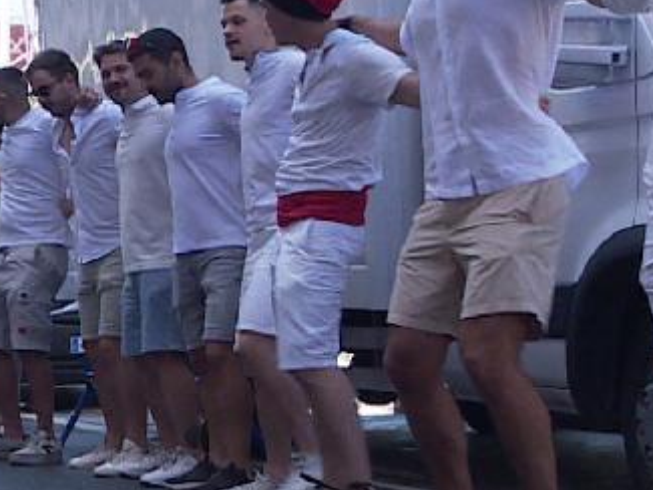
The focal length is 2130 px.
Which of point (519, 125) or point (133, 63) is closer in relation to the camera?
point (519, 125)

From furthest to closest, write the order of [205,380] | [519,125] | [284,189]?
[205,380]
[284,189]
[519,125]

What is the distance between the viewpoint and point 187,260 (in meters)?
9.13

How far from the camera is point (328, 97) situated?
23.9ft

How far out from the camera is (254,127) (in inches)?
328

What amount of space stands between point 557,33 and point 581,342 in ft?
3.32

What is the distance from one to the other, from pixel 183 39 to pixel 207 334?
2262mm

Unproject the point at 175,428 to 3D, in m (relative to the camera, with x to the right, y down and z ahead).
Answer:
(-0.67, 0.83, 9.56)

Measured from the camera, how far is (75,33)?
42.3 feet

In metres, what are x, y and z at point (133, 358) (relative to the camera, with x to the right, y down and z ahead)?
(-0.91, 0.54, 10.06)

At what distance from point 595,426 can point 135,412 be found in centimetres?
364

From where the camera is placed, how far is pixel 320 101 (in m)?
7.31

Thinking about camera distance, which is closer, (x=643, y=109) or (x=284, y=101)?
(x=643, y=109)

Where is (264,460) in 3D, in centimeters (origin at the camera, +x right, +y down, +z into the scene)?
(-30, 103, 1020)

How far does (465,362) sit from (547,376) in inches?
47.5

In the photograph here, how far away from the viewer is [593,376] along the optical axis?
6731mm

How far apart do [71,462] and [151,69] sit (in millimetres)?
2530

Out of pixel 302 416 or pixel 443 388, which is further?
pixel 302 416

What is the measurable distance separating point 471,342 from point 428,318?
0.28 metres

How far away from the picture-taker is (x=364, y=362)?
8.96 m

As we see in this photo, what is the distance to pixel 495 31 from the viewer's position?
6.21 metres

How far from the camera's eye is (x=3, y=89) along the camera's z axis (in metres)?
11.4

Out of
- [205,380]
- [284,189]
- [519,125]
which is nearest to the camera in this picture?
[519,125]
